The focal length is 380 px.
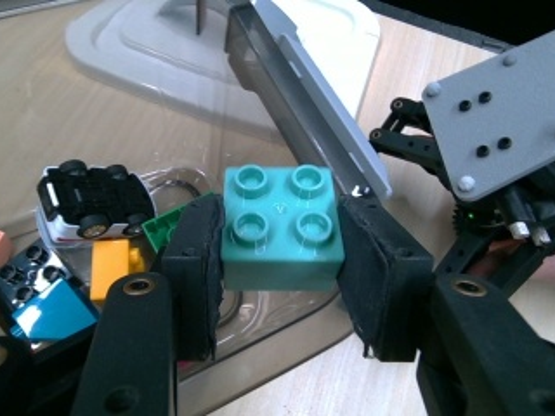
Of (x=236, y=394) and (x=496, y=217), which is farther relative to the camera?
(x=496, y=217)

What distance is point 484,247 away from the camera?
0.19 metres

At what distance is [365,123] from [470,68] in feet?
0.49

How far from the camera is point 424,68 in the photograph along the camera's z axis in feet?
1.11

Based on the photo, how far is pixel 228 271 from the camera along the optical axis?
0.09m

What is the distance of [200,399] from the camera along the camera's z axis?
0.09m

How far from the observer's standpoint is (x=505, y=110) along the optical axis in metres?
0.14

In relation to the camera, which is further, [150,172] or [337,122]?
[150,172]

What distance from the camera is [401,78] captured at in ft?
1.08

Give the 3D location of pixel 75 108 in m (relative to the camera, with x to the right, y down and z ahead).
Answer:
(-0.153, -0.076, 0.273)

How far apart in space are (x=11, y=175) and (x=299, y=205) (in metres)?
0.24

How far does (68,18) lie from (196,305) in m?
0.34

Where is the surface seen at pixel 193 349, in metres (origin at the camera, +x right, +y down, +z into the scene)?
(-0.017, 0.029, 0.075)

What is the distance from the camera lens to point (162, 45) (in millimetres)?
301

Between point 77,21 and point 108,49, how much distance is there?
46 millimetres

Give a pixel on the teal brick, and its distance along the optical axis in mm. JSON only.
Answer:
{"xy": [280, 227], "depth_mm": 95}

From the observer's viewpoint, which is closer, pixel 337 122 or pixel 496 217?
pixel 337 122

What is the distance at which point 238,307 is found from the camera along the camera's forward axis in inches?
9.07
